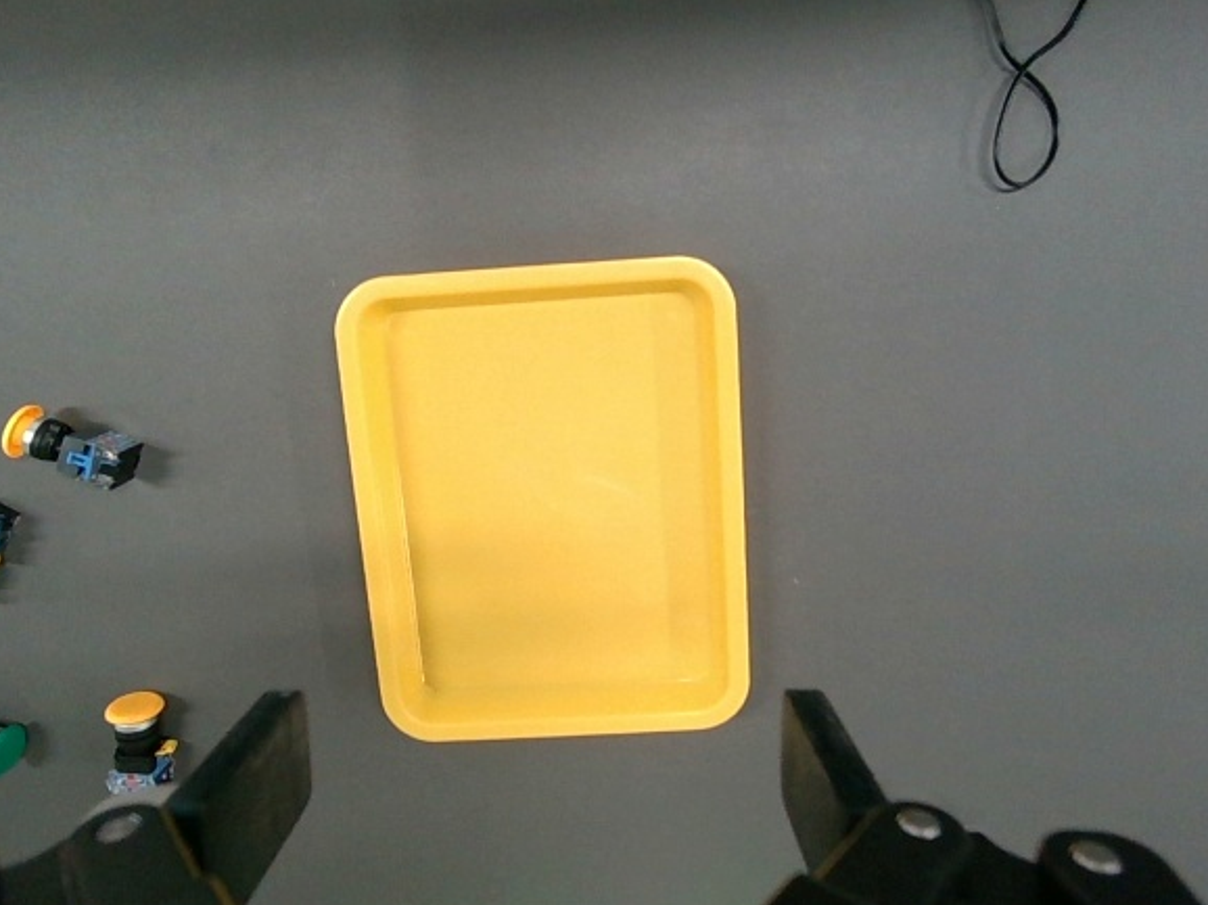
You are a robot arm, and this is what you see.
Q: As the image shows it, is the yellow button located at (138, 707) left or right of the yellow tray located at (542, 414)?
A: left
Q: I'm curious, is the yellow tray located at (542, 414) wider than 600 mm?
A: no
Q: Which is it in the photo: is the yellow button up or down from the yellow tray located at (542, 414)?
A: down
